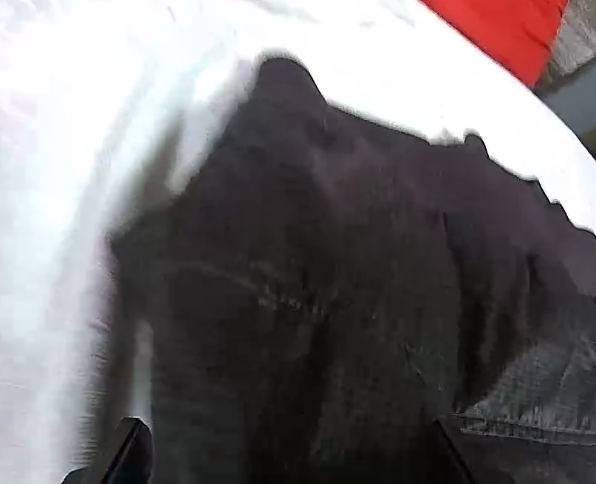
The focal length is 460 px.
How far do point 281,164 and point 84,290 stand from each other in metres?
0.098

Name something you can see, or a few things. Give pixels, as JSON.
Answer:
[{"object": "dark garment", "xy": [345, 272]}]

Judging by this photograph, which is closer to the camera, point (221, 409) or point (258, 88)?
point (221, 409)

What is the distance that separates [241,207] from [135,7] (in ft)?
0.712

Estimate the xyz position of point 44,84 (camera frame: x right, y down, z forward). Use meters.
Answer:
(-0.137, -0.092, 0.213)

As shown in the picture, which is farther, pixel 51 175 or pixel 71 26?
pixel 71 26

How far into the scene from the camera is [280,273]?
15.8cm

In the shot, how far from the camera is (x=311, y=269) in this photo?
0.533 feet

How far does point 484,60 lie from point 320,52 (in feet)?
1.323

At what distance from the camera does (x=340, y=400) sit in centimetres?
13.3

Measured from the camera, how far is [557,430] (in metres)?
0.155

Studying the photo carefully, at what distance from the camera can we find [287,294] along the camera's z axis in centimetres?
15.4

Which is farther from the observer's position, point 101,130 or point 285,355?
point 101,130

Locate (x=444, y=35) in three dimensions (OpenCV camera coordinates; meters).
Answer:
(0.208, -0.300, 0.577)

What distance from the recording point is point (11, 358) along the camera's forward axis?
0.469 feet

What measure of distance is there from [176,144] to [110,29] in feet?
0.371

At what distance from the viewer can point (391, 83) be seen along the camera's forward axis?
39.9cm

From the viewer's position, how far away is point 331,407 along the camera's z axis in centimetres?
13.2
